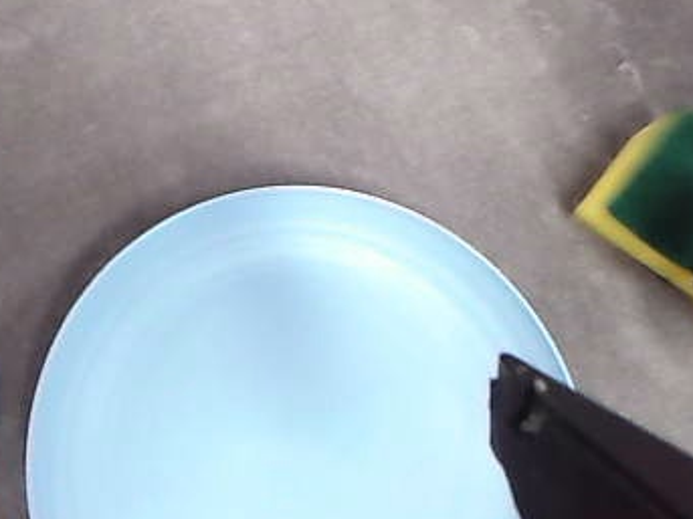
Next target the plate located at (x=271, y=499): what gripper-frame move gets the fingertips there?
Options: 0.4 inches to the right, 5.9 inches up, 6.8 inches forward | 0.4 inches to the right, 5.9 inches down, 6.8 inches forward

0.4 inches to the right, 5.9 inches down, 6.8 inches forward

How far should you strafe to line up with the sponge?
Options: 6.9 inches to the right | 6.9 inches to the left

6.9 inches to the right

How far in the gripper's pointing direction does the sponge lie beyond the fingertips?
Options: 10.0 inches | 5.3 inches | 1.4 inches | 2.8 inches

10.0 inches

